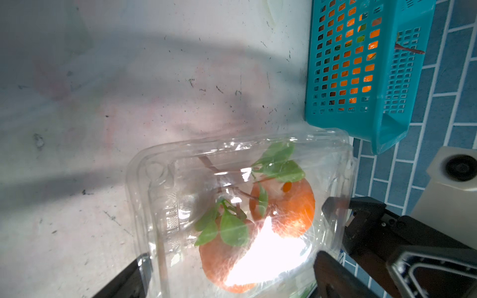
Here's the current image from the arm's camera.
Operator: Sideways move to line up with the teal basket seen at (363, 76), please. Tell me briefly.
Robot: Looks like 153 mm to the right.
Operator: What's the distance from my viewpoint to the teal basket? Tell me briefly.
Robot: The depth is 196 mm.
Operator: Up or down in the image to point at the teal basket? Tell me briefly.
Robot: It's up.
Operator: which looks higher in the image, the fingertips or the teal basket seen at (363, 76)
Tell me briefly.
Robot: In the image, the teal basket seen at (363, 76) appears higher than the fingertips.
